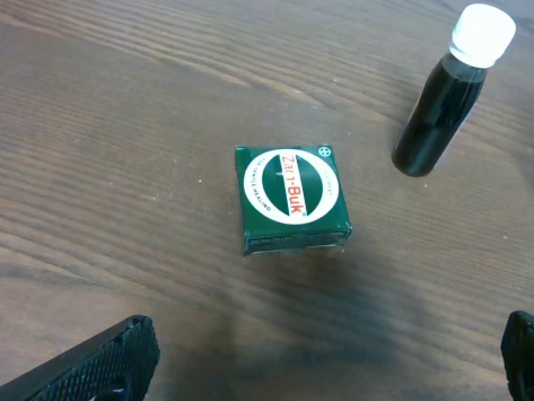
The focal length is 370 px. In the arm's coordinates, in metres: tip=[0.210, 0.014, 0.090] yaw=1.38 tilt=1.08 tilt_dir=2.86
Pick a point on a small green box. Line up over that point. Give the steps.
Small green box: at (294, 212)
Where the gripper would land: (279, 393)
Gap right in the picture ≈ -0.001 m
Gap up in the picture ≈ 0.087 m
Picture right, in the arm's axes = (cos(yaw), sin(yaw)) = (cos(1.38), sin(1.38)) = (0.190, 0.982)
Picture up, in the arm's axes = (-sin(yaw), cos(yaw)) = (-0.982, 0.190)
Move = gap right × picture right + gap up × picture up = -0.001 × (0.190, 0.982) + 0.087 × (-0.982, 0.190) = (-0.086, 0.016) m
New position = tip + move = (0.210, 0.014) + (-0.086, 0.016) = (0.124, 0.030) m
Distance to move = √((-0.086)² + 0.016²) = 0.087 m
Lined up before the move (within 0.02 m)? 0.087 ≥ 0.02, so no
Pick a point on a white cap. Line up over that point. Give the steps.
White cap: at (484, 28)
Where the gripper would land: (279, 393)
Gap right in the picture ≈ 0.087 m
Gap up in the picture ≈ 0.161 m
Picture right, in the arm's axes = (cos(yaw), sin(yaw)) = (cos(1.38), sin(1.38)) = (0.190, 0.982)
Picture up, in the arm's axes = (-sin(yaw), cos(yaw)) = (-0.982, 0.190)
Move = gap right × picture right + gap up × picture up = 0.087 × (0.190, 0.982) + 0.161 × (-0.982, 0.190) = (-0.142, 0.116) m
New position = tip + move = (0.210, 0.014) + (-0.142, 0.116) = (0.068, 0.130) m
Distance to move = √((-0.142)² + 0.116²) = 0.183 m
Lined up before the move (within 0.02 m)? 0.183 ≥ 0.02, so no
